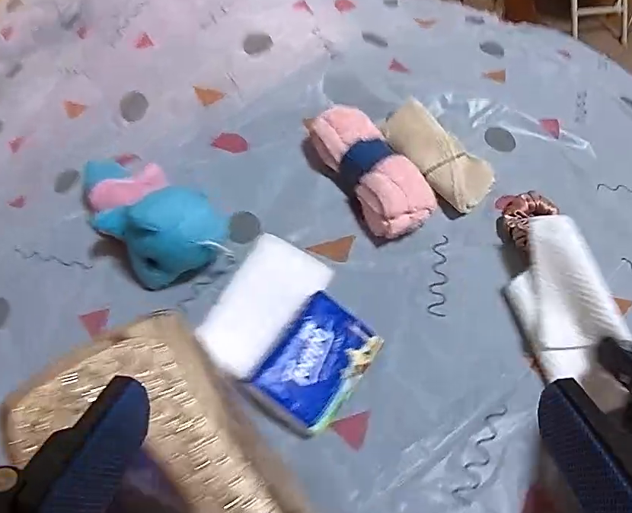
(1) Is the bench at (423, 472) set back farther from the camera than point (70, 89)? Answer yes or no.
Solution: no
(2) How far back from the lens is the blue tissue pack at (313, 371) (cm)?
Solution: The blue tissue pack at (313, 371) sits about 26.4 cm away.
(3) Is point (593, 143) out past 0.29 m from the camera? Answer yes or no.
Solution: yes
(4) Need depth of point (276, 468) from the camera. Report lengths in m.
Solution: Approximately 0.179 m.
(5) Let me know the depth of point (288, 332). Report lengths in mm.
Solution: It's 272 mm away.
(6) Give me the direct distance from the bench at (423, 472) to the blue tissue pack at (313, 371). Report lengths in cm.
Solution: That's roughly 9.3 cm.
